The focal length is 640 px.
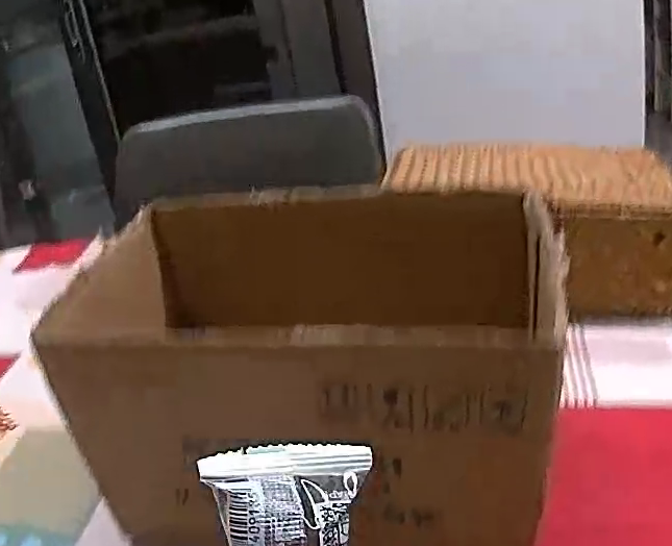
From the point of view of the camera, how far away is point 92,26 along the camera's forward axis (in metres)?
1.575

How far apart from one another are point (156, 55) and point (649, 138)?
2.693 meters

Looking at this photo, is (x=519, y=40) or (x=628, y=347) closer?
(x=628, y=347)

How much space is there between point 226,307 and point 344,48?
3.628 ft

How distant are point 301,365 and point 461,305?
0.165m

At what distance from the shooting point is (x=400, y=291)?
1.264 ft

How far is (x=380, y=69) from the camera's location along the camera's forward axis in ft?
4.578

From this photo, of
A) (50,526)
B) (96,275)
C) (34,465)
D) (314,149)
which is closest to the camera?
(96,275)

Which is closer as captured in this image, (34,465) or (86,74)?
(34,465)

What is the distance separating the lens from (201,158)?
33.81 inches

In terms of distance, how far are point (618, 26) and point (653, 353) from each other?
107.2 cm

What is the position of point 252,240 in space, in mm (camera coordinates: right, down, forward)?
(-50, -20, 389)

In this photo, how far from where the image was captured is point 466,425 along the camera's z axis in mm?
239

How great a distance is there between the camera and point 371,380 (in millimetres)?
237

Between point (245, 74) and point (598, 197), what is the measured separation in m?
1.448

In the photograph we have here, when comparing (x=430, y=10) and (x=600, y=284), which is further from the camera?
(x=430, y=10)

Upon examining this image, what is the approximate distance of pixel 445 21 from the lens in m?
1.317

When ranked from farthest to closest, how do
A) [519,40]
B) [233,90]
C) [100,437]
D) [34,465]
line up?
[233,90] → [519,40] → [34,465] → [100,437]

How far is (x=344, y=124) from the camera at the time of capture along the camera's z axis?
0.815 m

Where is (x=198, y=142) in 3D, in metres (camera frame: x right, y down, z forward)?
(-0.184, -0.184, 0.859)

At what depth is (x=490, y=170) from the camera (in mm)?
547

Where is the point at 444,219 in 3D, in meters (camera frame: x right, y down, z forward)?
(0.061, -0.031, 0.358)

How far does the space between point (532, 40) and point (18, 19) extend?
4.410 feet
